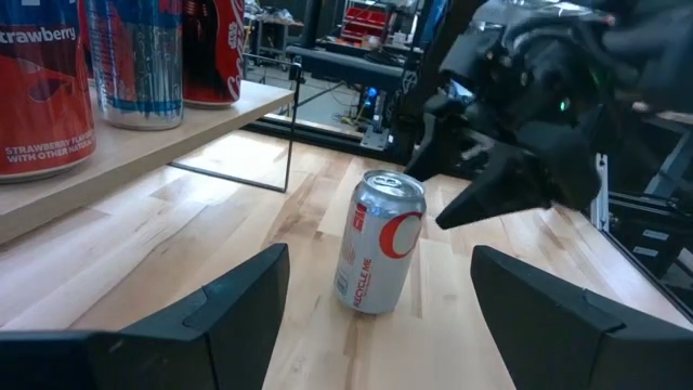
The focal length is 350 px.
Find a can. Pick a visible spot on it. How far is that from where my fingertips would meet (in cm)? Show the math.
Where the fingertips would meet: at (382, 259), depth: about 11.0 cm
Can: at (378, 244), depth: about 28.2 cm
Forward = object depth - fingertip depth = 28.2 - 11.0 = 17.2 cm
Right of the fingertips: about 1.3 cm
Down from the fingertips: about 1.8 cm
Straight-line distance = sqrt(forward^2 + right^2 + down^2) = sqrt(17.2^2 + 1.3^2 + 1.8^2) = 17.3 cm
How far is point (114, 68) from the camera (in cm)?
21.9
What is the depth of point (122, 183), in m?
0.191
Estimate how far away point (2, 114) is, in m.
0.135
